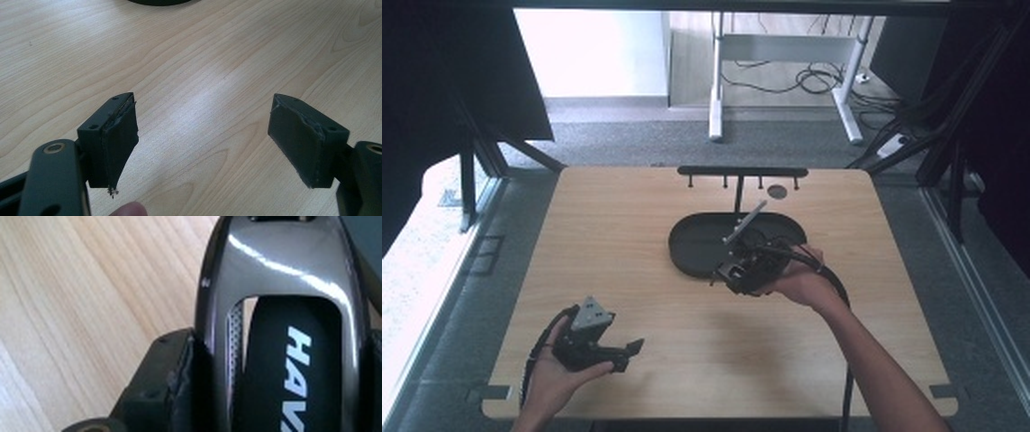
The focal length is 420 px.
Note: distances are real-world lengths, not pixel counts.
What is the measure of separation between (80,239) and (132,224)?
0.097 feet

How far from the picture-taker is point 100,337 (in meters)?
0.230

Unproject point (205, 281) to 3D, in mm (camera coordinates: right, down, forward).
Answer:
(3, -9, 92)

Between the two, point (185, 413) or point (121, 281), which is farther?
point (121, 281)

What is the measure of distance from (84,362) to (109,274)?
1.93 inches

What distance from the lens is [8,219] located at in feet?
0.808

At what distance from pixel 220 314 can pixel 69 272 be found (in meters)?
0.166

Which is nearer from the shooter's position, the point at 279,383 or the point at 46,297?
the point at 279,383

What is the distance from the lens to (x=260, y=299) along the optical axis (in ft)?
0.292

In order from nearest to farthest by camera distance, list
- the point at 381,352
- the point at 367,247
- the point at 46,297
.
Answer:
the point at 381,352 < the point at 367,247 < the point at 46,297

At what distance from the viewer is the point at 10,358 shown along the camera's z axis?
235 mm

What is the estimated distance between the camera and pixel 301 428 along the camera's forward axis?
0.085 metres

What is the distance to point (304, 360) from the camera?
8.5 cm

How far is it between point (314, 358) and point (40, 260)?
0.193m

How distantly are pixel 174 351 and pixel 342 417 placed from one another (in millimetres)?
38

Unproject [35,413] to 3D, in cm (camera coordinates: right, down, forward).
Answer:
(-8.1, 4.7, 22.9)

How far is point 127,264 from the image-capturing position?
0.233m

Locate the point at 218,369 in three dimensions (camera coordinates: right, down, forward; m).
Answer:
(0.006, 0.010, 0.089)

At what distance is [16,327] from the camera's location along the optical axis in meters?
0.237

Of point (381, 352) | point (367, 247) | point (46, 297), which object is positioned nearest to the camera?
point (381, 352)

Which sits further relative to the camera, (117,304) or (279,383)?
(117,304)

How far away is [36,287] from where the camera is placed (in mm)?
238

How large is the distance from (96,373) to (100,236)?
0.075 m
